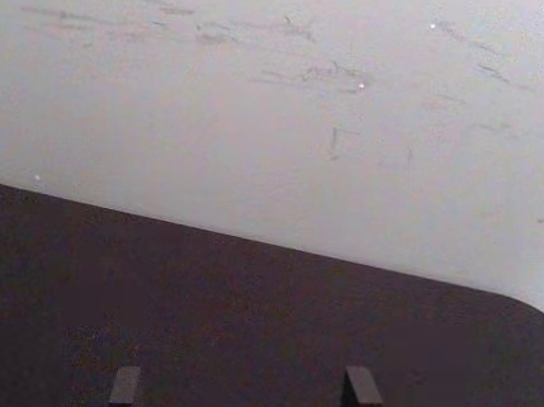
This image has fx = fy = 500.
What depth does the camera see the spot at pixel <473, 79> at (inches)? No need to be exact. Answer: 15 in
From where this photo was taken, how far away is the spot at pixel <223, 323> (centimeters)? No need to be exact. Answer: 35 cm
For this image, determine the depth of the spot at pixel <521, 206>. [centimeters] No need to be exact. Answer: 44 cm
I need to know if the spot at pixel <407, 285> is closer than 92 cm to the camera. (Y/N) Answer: Y
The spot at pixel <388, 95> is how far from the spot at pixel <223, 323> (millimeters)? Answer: 214 mm
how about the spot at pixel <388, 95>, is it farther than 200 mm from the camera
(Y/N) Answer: Y
